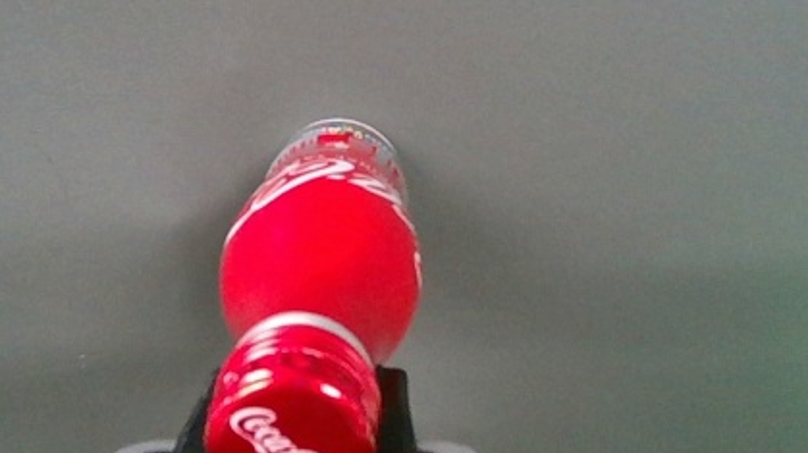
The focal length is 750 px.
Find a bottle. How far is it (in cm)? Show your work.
Location: (321, 265)
Endpoints: (224, 310), (406, 327)
Apparent size = sqrt((406 - 224)^2 + (327 - 310)^2) = 183 px
Actual size: about 4.0 cm
Depth = focal length * actual size / apparent size = 750 * 4.0 / 183 = 16.4 cm
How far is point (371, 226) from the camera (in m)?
0.168
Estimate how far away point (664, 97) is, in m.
0.294
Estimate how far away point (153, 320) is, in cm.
30.4
